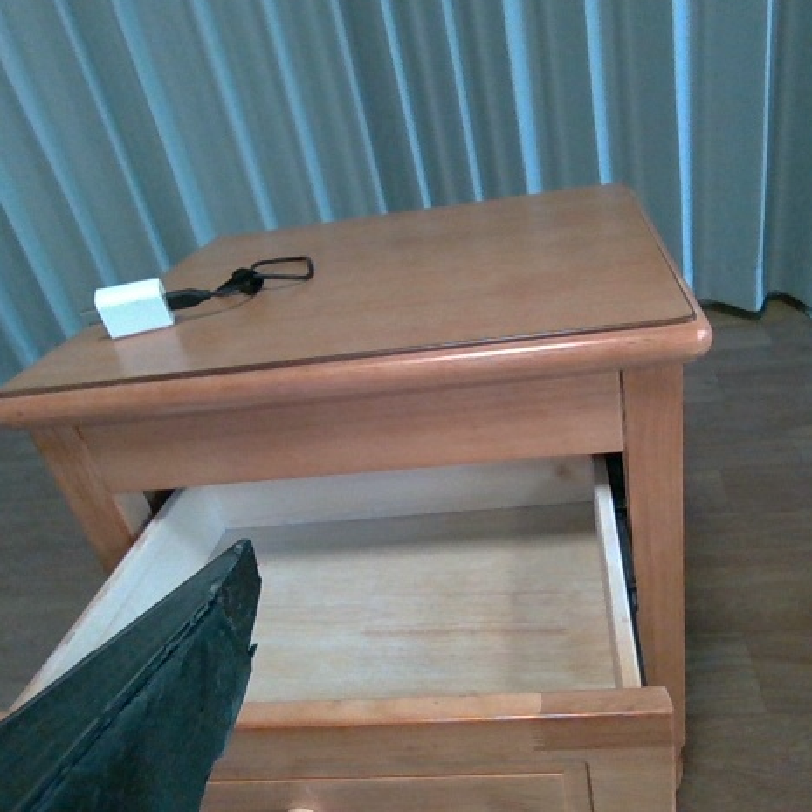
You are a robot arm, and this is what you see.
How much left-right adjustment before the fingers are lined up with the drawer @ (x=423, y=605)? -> 0.047 meters to the left, more or less.
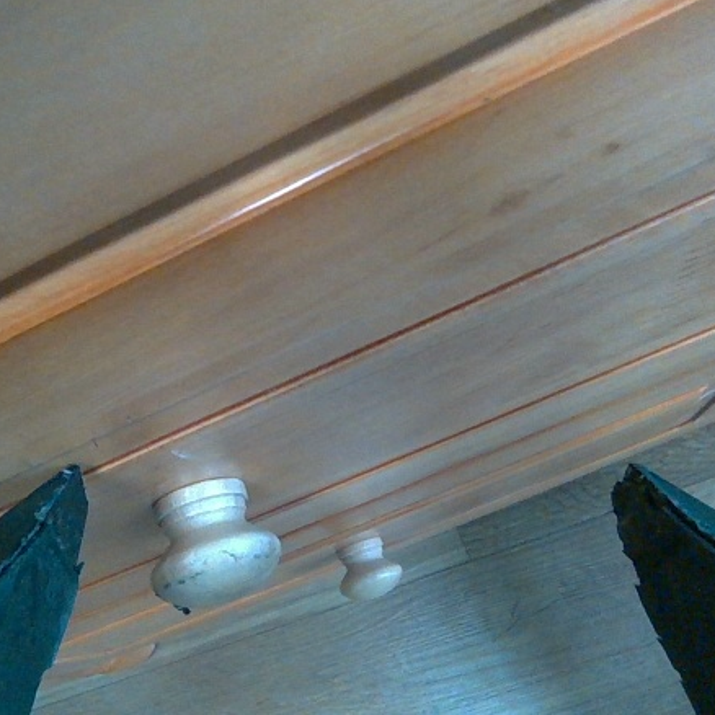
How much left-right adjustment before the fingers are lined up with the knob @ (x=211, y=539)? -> 0.020 meters to the left, more or less.
